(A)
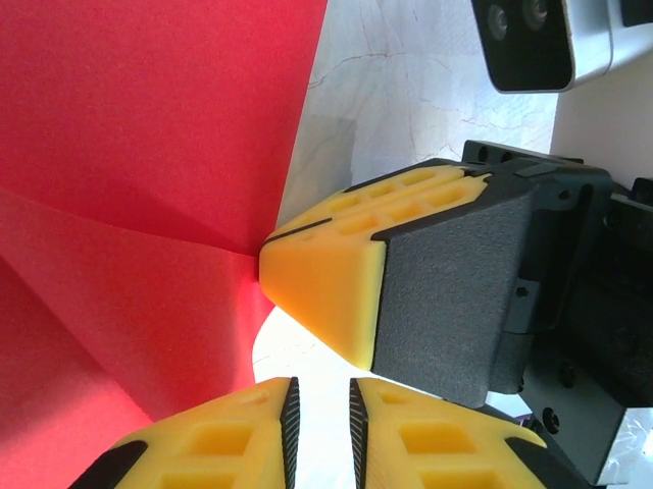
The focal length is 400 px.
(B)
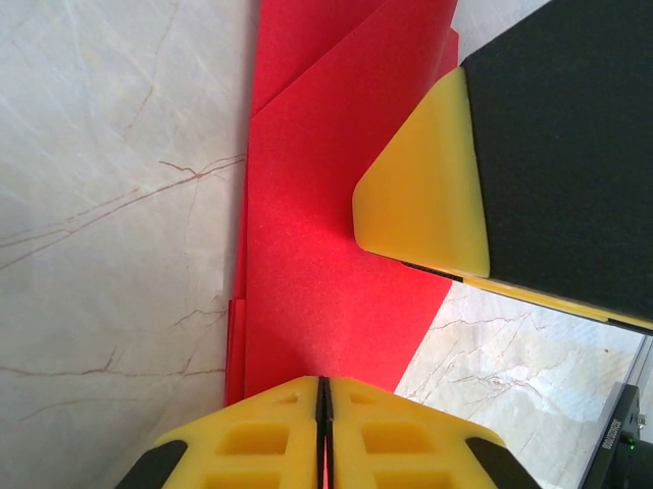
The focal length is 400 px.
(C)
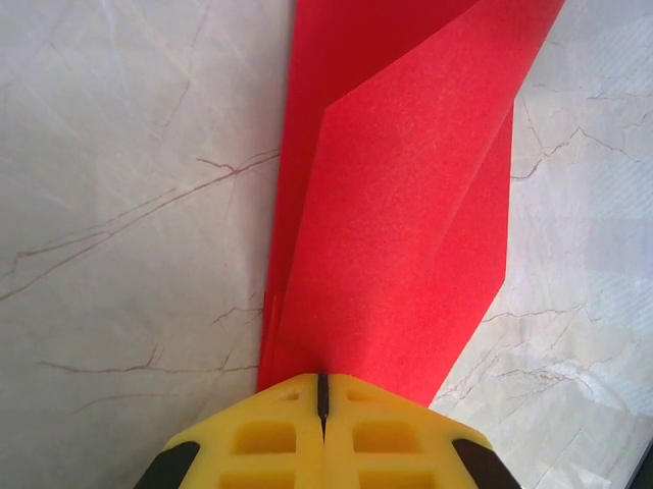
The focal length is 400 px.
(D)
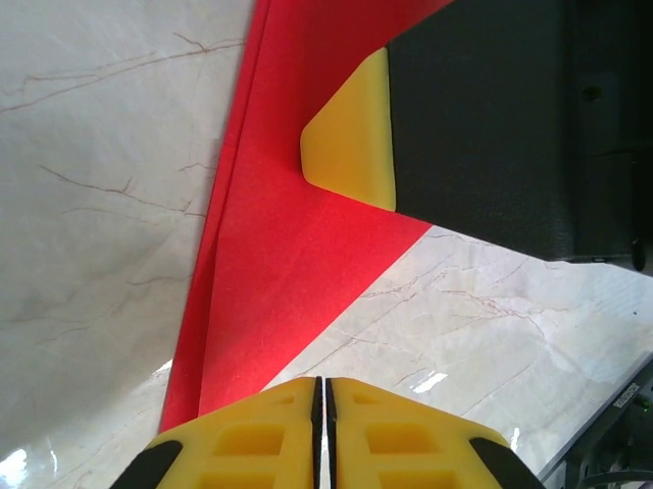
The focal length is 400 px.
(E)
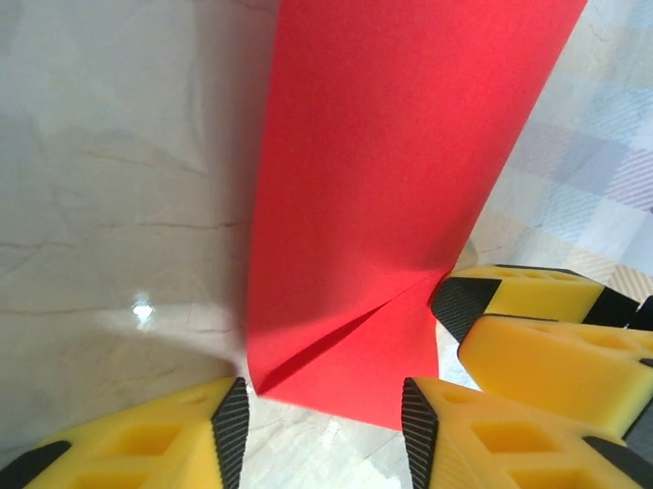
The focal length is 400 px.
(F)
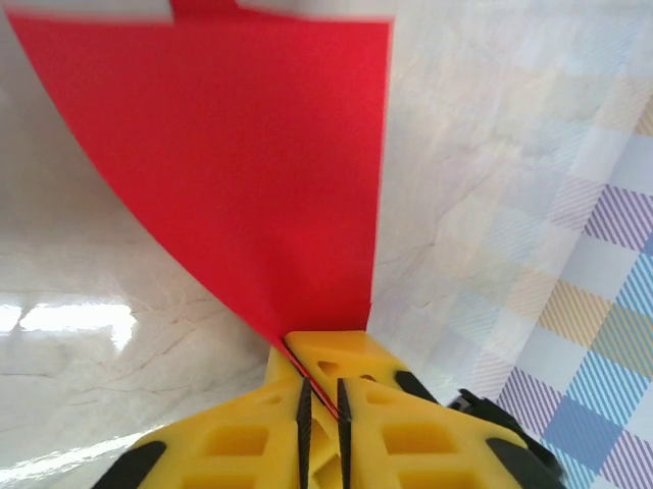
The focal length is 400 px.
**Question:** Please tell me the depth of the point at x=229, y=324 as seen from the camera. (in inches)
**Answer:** 6.2 in

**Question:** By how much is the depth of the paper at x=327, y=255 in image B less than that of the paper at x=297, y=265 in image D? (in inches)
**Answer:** 0.8 in

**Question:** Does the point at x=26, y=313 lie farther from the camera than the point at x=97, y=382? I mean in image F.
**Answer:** no

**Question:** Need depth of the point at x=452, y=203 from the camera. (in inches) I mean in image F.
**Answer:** 10.1 in

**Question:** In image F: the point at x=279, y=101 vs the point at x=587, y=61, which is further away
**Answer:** the point at x=587, y=61

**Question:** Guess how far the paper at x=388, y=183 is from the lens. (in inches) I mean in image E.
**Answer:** 3.7 in

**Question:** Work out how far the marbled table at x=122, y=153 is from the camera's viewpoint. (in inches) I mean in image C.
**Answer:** 2.6 in

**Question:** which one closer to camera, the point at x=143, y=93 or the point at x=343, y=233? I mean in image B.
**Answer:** the point at x=143, y=93

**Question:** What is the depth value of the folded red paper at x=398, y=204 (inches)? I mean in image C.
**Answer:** 3.6 in

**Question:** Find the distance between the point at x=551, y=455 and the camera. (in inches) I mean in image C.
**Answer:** 7.5 in

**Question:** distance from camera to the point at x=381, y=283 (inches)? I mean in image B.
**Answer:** 4.6 in

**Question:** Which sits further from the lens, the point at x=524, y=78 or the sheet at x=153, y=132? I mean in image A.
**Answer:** the point at x=524, y=78

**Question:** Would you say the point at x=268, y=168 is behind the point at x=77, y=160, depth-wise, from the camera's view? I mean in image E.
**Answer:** yes

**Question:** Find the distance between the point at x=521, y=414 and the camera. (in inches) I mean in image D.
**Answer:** 9.4 in

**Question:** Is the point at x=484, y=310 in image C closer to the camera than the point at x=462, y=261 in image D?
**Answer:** yes

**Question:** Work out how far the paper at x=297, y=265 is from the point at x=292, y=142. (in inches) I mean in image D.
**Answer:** 1.4 in

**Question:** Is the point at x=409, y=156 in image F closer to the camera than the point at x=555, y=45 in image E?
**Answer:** no

